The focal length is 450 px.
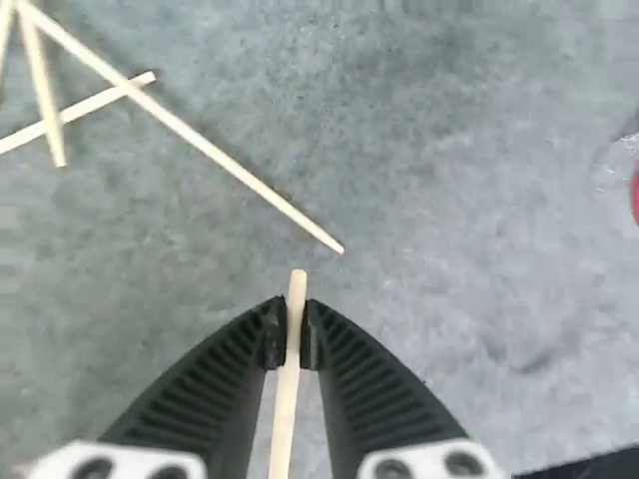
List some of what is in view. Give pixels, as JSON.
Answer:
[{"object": "chopstick", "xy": [297, 289]}]

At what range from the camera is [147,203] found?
0.240 meters

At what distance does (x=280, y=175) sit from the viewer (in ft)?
0.816

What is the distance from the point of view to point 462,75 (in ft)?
0.828

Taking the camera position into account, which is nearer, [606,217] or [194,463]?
[194,463]

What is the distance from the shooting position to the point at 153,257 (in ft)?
0.809

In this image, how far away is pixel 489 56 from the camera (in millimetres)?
252

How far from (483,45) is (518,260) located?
0.131 meters

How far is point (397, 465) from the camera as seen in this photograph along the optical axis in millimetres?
74

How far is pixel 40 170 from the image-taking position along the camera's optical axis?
8.98 inches

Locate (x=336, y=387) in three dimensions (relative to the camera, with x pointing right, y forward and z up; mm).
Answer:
(2, 97, -32)

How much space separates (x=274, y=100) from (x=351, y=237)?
0.088 m

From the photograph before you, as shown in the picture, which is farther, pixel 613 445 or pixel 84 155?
pixel 613 445

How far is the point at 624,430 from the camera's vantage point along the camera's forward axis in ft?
1.091

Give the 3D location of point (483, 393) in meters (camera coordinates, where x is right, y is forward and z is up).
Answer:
(0.104, 0.304, -0.104)

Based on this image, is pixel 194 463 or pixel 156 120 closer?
pixel 194 463

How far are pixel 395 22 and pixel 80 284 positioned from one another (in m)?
0.219
